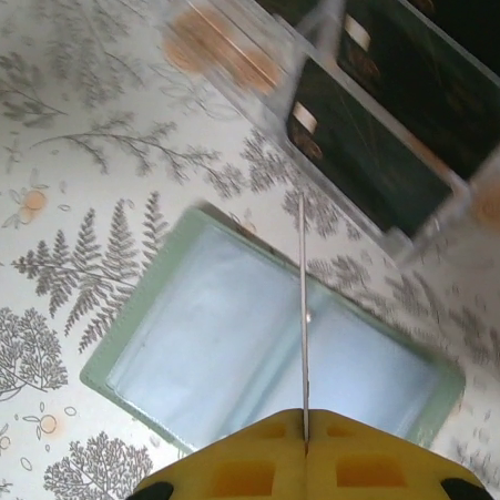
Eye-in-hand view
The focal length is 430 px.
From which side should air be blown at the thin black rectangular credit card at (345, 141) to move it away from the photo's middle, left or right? Left
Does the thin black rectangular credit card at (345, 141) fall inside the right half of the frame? Yes
